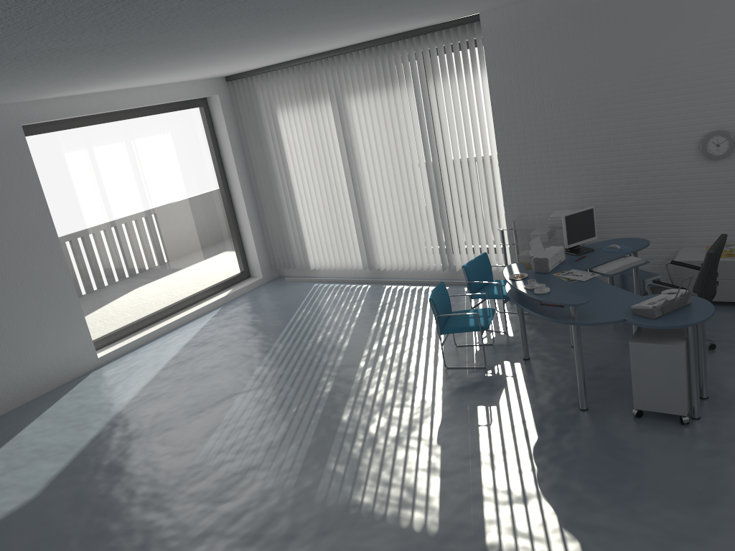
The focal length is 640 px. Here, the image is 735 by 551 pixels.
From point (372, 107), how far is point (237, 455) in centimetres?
491

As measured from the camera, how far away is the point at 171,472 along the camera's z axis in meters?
5.13

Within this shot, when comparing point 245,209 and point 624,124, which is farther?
point 245,209

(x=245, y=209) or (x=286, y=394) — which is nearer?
(x=286, y=394)

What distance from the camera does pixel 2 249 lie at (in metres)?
6.94

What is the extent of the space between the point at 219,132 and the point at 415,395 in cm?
578

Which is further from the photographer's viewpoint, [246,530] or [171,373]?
[171,373]

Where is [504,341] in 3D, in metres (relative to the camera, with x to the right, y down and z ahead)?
(1.37, 0.66, 6.35)

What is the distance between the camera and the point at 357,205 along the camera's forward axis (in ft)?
29.1

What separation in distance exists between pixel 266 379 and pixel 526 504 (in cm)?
329

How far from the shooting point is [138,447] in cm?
565

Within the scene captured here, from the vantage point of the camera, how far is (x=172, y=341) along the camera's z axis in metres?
8.29

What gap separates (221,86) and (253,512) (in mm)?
6832

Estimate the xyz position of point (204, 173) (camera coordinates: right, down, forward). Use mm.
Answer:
(-2461, -1531, 9595)

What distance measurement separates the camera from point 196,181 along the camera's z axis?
31.1 feet

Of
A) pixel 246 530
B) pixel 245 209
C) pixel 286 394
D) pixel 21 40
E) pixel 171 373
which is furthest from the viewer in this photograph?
pixel 245 209

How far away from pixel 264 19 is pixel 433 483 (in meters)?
3.36

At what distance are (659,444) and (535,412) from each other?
946 mm

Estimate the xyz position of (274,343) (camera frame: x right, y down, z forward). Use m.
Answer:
(-1.10, 0.80, 7.52)

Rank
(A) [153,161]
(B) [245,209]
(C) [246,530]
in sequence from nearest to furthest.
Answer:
1. (C) [246,530]
2. (A) [153,161]
3. (B) [245,209]

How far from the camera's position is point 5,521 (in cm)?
490

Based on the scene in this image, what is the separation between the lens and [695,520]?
3578 millimetres

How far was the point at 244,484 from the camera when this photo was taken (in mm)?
4767
